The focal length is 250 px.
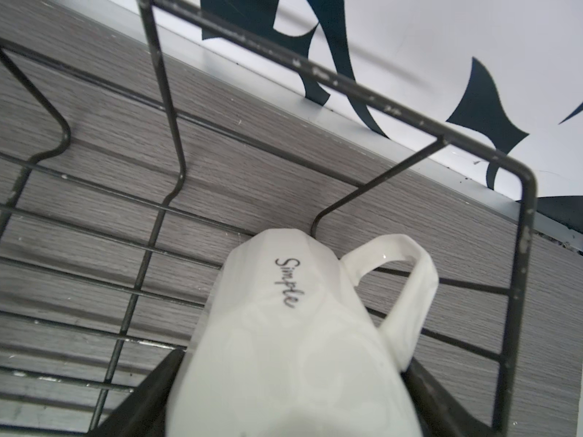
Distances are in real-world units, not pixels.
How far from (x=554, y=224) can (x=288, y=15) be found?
1.287 feet

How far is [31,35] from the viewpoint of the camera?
0.540ft

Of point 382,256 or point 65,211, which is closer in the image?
point 382,256

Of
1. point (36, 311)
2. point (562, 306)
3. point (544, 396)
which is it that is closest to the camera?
point (36, 311)

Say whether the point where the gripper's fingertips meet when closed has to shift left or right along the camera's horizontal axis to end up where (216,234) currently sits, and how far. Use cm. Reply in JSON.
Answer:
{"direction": "left", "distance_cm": 5.5}

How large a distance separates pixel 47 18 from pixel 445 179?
1.185 ft

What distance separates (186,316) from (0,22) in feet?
0.73

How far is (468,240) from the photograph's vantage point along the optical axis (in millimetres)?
257

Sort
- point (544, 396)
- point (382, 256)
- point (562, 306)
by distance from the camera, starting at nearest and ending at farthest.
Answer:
point (382, 256)
point (544, 396)
point (562, 306)

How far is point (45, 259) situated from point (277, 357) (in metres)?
0.18

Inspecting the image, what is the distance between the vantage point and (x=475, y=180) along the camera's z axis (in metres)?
0.29

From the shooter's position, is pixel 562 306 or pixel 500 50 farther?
pixel 562 306

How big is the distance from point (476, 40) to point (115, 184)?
0.25 meters

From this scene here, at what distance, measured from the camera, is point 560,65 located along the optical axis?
0.16 meters

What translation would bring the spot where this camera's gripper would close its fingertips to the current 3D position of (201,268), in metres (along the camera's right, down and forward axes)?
(-0.064, -0.017, 0.084)

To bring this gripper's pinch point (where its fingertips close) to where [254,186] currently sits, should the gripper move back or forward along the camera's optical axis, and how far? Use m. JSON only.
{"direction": "forward", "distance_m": 0.102}

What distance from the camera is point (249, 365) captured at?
61 mm

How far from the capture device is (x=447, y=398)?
0.07 m

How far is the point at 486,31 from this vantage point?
0.500 ft

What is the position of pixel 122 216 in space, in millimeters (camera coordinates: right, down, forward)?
(-117, -1, 167)

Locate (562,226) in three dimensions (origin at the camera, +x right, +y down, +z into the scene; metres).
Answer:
(0.350, 0.009, 0.322)

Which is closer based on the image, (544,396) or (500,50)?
(500,50)

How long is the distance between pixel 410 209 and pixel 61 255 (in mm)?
280

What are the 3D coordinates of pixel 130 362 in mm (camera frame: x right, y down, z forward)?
(-107, 90, 160)

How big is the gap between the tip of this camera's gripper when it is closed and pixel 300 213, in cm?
12.5

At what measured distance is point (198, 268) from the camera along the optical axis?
178mm

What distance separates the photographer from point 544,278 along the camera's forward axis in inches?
11.13
